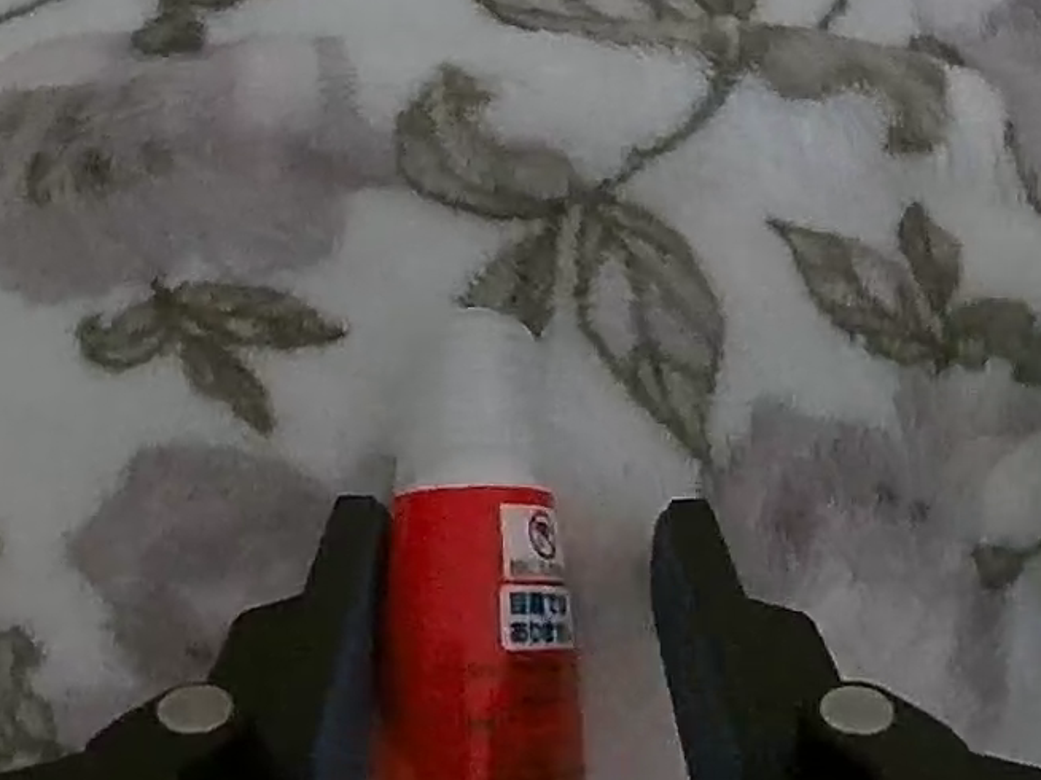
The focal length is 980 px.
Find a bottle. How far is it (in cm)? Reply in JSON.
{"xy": [479, 669], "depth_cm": 10.1}
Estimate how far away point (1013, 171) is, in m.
0.150
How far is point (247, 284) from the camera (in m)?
0.133
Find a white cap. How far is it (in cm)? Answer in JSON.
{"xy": [470, 424], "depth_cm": 11.5}
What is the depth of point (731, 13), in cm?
15.7
